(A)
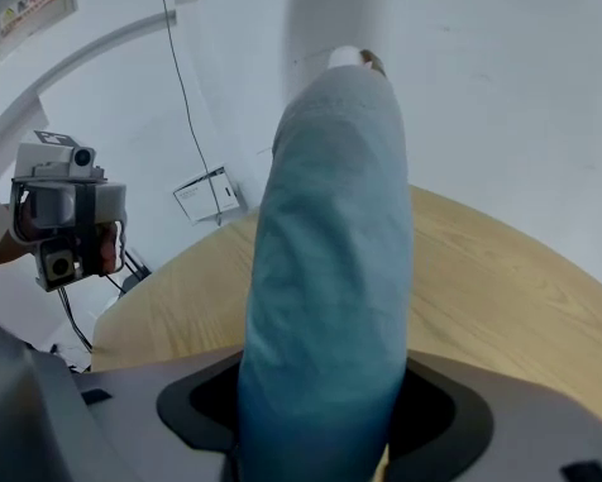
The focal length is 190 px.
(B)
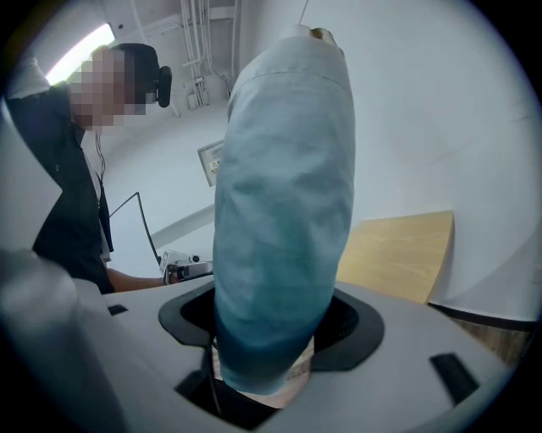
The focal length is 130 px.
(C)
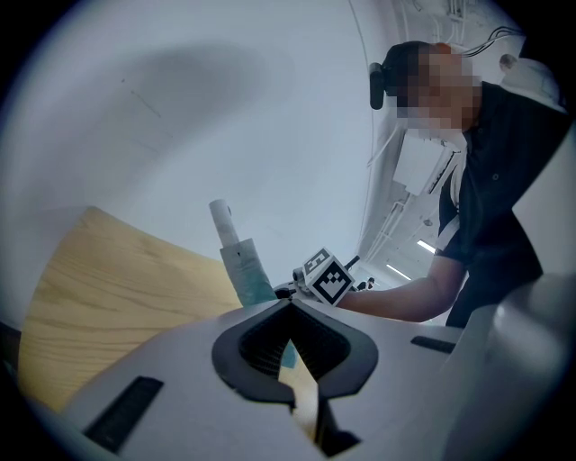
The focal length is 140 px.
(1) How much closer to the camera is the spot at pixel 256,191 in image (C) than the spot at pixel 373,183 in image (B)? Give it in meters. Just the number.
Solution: 0.197
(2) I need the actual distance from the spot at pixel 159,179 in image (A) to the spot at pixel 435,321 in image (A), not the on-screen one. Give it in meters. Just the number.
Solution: 1.146
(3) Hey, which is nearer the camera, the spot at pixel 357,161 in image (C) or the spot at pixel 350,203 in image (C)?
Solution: spot at pixel 357,161 in image (C)
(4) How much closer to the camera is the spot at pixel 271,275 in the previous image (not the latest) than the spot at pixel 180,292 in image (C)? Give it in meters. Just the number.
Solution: 0.171
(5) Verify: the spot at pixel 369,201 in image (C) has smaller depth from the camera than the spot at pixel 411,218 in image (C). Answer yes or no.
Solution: yes
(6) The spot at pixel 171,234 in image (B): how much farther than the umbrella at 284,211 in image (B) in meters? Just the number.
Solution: 1.269
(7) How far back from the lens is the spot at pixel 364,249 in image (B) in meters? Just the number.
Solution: 0.527
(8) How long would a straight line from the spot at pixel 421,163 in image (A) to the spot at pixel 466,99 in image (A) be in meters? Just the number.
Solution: 0.132
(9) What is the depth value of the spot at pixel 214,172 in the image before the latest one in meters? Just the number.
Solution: 1.449
